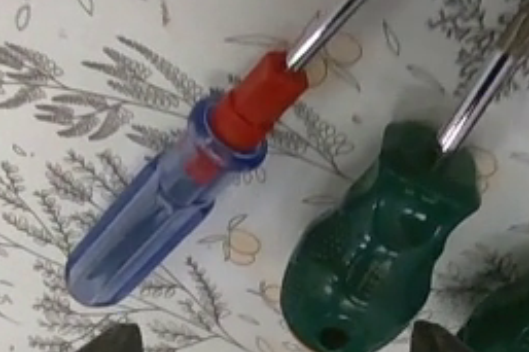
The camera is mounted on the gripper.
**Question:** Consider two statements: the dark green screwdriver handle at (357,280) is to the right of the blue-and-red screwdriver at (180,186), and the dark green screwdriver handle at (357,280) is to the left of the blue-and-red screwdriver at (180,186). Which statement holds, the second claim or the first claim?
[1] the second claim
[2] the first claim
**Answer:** [2]

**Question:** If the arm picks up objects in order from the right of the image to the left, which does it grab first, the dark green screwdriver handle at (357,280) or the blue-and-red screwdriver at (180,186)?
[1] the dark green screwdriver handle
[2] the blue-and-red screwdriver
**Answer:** [1]

